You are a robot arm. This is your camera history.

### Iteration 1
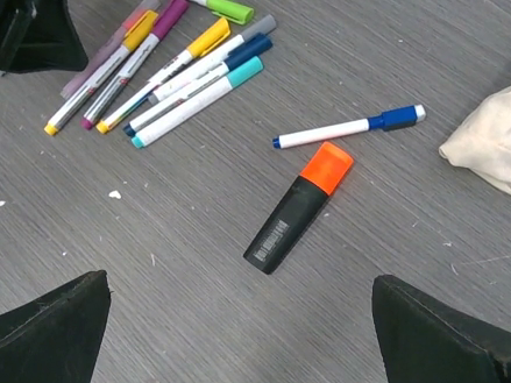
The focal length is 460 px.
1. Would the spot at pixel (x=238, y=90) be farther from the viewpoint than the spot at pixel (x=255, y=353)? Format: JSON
{"value": true}

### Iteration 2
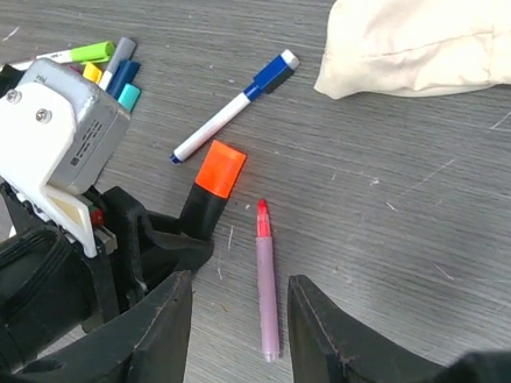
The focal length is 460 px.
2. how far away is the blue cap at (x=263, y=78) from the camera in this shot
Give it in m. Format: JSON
{"value_m": 0.308}

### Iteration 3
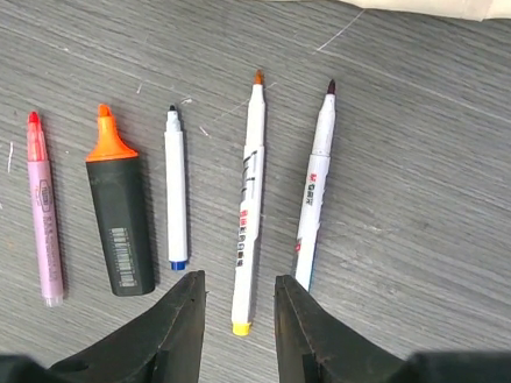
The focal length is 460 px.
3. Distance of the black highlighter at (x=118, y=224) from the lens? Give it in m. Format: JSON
{"value_m": 0.232}
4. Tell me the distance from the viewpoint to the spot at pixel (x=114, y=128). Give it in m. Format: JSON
{"value_m": 0.232}
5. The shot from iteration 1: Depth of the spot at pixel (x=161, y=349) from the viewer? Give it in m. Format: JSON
{"value_m": 0.330}
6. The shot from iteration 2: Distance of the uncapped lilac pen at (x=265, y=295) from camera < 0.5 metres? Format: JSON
{"value": true}
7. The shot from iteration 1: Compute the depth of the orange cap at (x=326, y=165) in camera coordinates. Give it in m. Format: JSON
{"value_m": 0.335}
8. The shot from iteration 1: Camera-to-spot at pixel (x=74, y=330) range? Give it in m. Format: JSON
{"value_m": 0.118}
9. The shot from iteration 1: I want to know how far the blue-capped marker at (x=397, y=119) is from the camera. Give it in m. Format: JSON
{"value_m": 0.341}
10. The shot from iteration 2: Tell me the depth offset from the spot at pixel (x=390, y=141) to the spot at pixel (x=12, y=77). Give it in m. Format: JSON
{"value_m": -0.101}
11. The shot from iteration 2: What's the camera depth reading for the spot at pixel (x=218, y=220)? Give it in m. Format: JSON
{"value_m": 0.324}
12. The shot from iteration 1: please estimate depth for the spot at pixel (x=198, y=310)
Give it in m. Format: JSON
{"value_m": 0.335}
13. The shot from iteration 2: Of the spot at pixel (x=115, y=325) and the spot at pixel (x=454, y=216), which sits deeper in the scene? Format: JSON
{"value": "spot at pixel (x=454, y=216)"}
